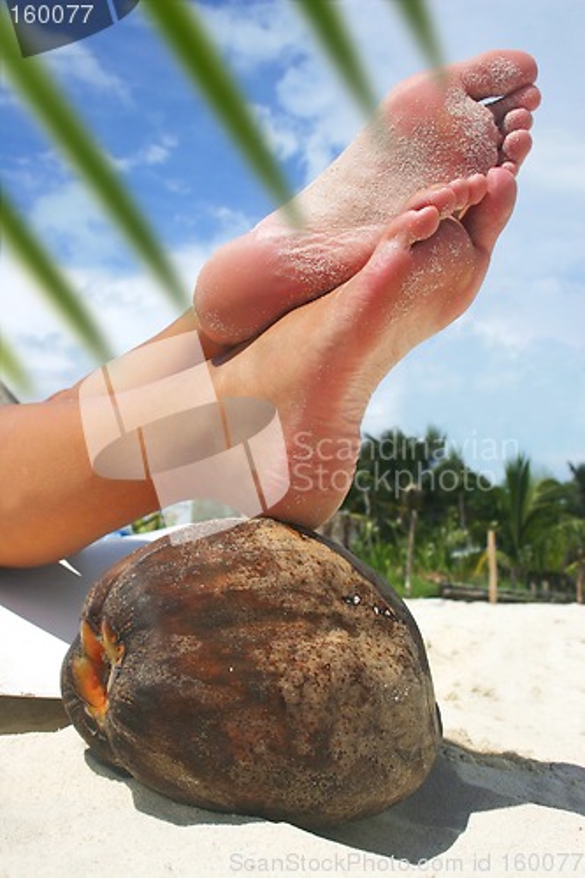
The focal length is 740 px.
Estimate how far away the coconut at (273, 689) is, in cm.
36.7
